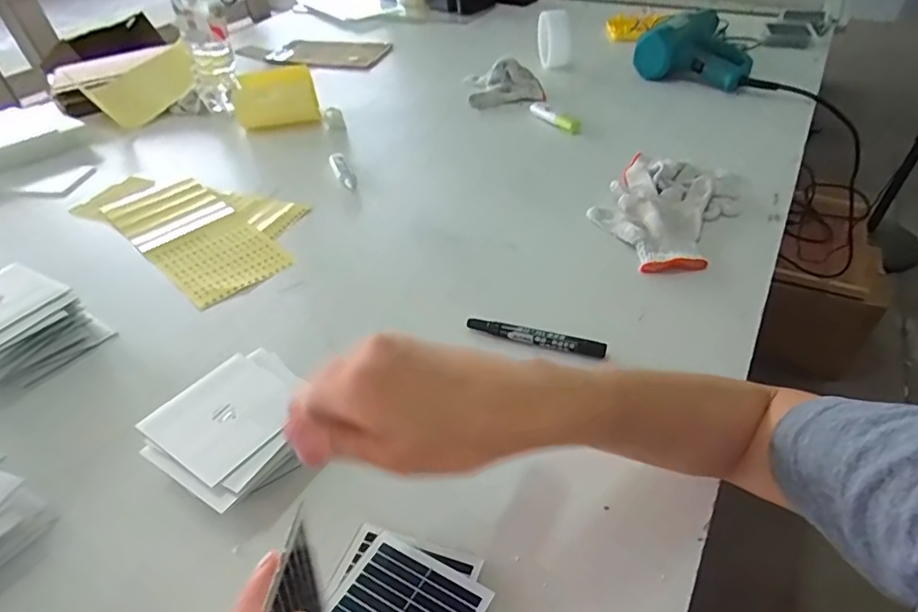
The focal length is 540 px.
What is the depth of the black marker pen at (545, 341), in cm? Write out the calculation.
Edges: (466, 324), (606, 352)
True span across the line of sight ~ 13.1 cm
Span in pixels = sqrt((606 - 466)**2 + (352 - 324)**2) = 143 px
Distance from the camera = focal length * true span / span in pixels = 540 * 13.1 / 143 = 49.5 cm
